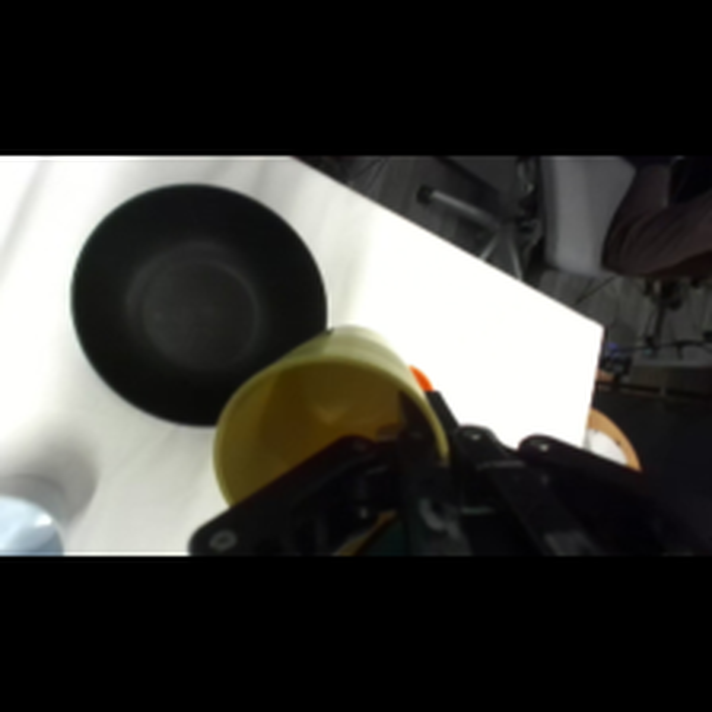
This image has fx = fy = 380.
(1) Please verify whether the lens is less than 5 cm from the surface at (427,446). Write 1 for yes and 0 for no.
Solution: 0
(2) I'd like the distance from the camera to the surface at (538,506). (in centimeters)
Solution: That's 8.2 cm.
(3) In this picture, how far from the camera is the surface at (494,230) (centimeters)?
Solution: Its depth is about 126.0 cm.
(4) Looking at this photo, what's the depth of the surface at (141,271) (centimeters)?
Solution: Looks like 30.4 cm.
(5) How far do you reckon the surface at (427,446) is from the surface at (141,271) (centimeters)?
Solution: About 29.0 cm.
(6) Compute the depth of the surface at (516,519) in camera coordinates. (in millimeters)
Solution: Estimated at 80 mm.
